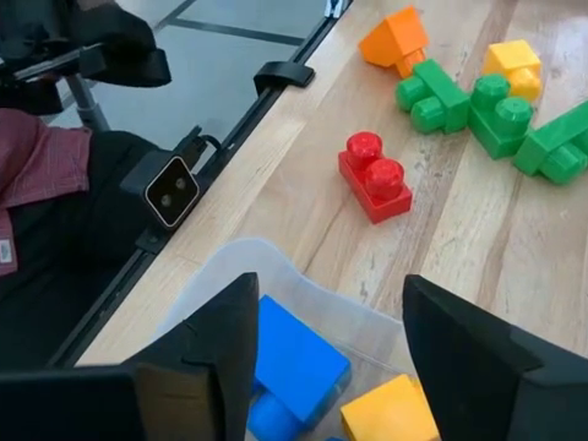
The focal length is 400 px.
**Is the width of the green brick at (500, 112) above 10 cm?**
no

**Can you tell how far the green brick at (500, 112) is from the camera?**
around 29.3 cm

